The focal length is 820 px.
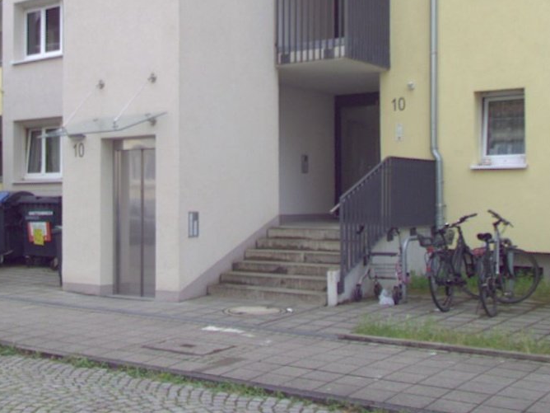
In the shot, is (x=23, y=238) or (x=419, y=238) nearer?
(x=419, y=238)

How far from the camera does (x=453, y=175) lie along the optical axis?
43.3 ft

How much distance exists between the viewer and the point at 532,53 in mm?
12587

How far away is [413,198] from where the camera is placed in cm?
1252

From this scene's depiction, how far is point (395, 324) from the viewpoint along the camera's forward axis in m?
9.26

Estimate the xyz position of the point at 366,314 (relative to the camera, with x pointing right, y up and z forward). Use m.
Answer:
(1.06, -1.25, 10.09)

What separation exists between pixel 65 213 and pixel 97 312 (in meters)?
4.90

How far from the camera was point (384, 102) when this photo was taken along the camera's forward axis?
1633 cm

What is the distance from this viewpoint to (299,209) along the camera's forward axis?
1583cm

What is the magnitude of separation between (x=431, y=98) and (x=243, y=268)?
408cm

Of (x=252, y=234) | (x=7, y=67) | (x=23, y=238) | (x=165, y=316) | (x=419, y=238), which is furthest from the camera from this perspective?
(x=7, y=67)

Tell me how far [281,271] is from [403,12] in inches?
189

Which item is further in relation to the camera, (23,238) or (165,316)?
(23,238)

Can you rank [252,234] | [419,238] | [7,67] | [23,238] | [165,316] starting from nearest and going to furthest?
[165,316]
[419,238]
[252,234]
[23,238]
[7,67]

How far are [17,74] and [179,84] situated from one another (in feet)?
30.1

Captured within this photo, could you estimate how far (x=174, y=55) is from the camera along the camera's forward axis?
11.0 m

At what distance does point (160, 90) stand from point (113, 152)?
1.36m

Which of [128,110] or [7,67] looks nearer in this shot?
[128,110]

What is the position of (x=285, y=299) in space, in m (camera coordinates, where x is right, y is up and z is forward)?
(0.11, -1.17, 10.84)

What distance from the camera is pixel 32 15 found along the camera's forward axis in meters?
18.9

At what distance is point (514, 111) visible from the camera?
15578 millimetres

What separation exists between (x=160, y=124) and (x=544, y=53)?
18.6ft

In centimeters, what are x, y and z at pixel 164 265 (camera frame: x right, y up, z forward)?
(-151, -78, 1110)
